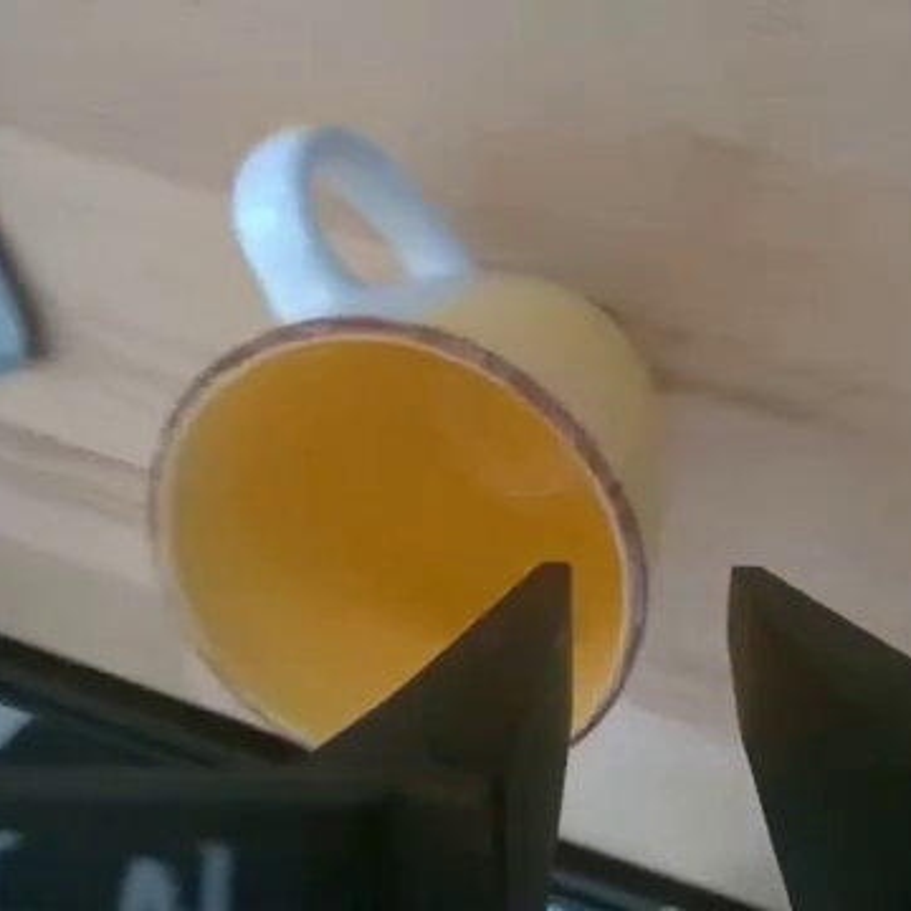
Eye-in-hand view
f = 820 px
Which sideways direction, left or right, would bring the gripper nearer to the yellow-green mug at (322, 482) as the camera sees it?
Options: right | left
left
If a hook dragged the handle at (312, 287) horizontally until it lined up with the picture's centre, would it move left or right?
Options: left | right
right
